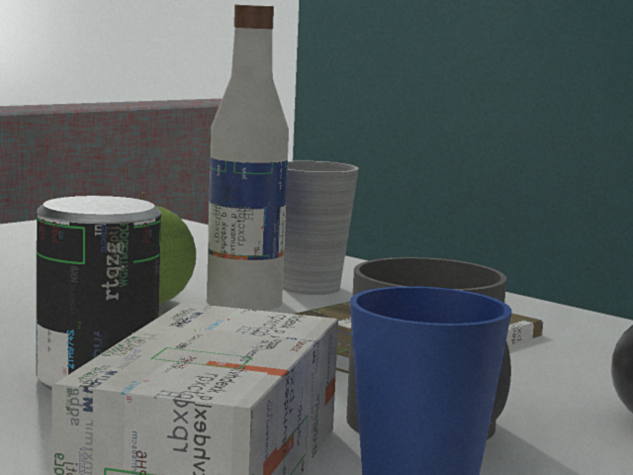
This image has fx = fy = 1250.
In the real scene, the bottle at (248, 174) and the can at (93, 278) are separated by 242 millimeters, point to point.
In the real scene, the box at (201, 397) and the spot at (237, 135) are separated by 421 millimeters, point to point.
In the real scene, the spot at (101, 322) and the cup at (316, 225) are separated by 312 millimeters, point to point.
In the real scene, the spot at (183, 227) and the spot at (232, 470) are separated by 432 millimeters, point to point.
